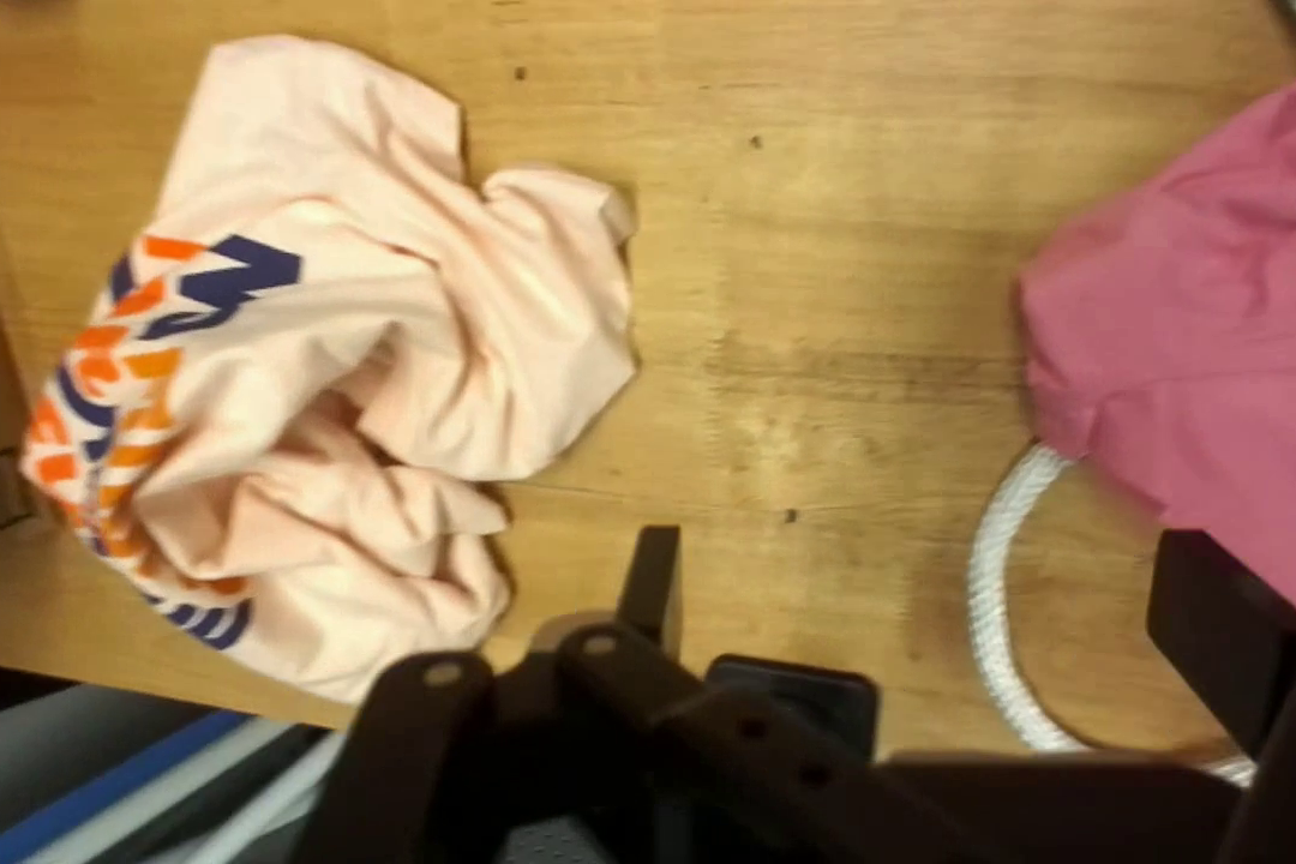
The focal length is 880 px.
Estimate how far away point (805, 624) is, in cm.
37.8
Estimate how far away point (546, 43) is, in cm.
32.6
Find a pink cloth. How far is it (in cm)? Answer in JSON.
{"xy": [347, 355], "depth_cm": 30.9}
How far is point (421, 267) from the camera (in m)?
0.330
